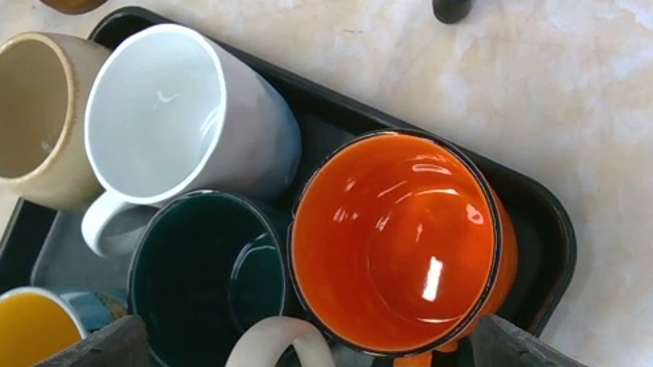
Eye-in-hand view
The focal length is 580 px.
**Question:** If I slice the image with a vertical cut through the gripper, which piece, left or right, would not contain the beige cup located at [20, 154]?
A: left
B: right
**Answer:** B

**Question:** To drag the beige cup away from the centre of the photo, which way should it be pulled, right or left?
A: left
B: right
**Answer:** A

